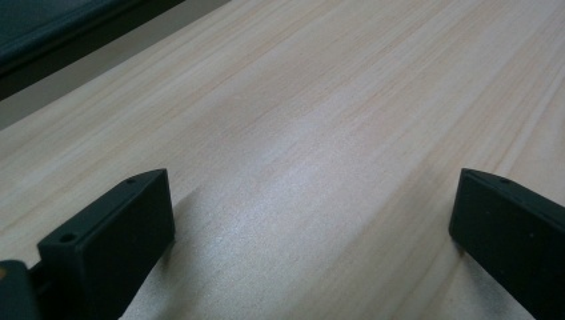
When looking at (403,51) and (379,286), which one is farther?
(403,51)

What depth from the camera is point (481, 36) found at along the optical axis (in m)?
0.137

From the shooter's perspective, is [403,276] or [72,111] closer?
[403,276]

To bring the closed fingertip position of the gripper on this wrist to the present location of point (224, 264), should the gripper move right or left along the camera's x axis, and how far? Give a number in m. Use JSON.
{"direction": "left", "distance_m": 0.027}

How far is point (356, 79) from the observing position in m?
0.125

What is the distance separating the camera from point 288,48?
0.135 m

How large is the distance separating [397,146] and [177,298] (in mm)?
89

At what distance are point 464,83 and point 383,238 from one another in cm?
7.9

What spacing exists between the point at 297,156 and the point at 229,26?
83 millimetres

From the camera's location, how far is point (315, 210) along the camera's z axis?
0.096 m

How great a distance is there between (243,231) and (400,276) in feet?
0.163

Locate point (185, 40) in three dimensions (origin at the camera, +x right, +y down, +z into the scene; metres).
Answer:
(-0.047, -0.058, 0.139)

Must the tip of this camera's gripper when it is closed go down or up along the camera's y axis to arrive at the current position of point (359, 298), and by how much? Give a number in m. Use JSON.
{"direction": "down", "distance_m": 0.032}

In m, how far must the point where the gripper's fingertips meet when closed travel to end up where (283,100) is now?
0.034

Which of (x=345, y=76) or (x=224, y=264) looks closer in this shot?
(x=224, y=264)

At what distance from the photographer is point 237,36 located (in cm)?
14.0

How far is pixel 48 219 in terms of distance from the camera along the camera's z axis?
0.313 ft

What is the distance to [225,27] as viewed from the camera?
0.144 m

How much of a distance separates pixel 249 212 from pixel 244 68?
67 millimetres

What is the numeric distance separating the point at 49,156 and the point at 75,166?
0.012 m

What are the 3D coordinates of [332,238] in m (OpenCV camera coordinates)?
(0.016, 0.025, 0.092)

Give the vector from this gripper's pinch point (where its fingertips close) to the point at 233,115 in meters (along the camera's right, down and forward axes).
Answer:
(-0.029, -0.025, 0.003)

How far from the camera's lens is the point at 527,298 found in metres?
0.061

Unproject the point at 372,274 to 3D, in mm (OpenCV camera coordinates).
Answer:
(27, 34, 86)

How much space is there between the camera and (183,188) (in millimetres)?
101
